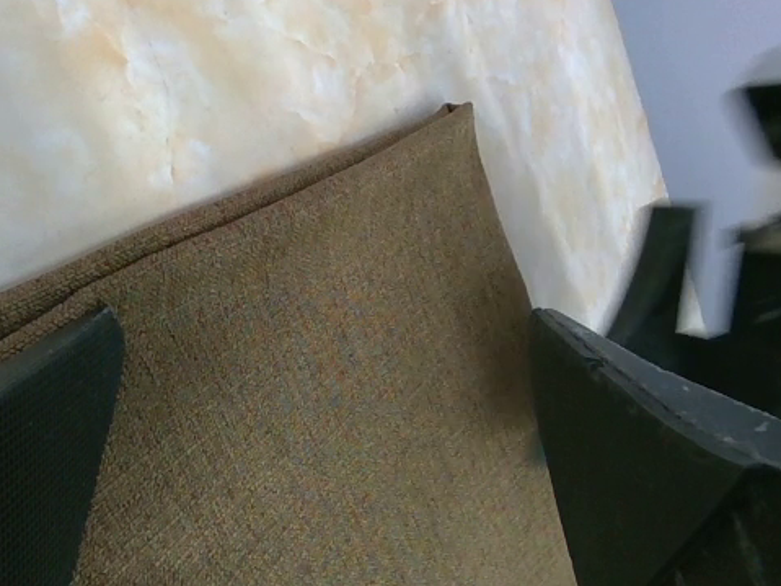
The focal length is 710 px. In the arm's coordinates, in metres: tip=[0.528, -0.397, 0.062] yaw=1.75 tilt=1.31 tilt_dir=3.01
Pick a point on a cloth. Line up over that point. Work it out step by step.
Cloth: pixel (322, 497)
Going straight down, the gripper lands at: (206, 345)
Gap right in the image ≈ 0.045 m
Gap up in the image ≈ -0.037 m
Image right, in the arm's axes = (cos(yaw), sin(yaw)) = (cos(1.75), sin(1.75)) = (-0.178, 0.984)
Image up, in the arm's axes = (-sin(yaw), cos(yaw)) = (-0.984, -0.178)
Move = gap right × image right + gap up × image up = 0.045 × (-0.178, 0.984) + (-0.037) × (-0.984, -0.178) = (0.028, 0.051) m
Target = tip + move = (0.528, -0.397) + (0.028, 0.051) = (0.556, -0.346) m
Distance to move = √(0.028² + 0.051²) = 0.058 m
Lined up before moving (within 0.02 m)? 0.058 ≥ 0.02, so no
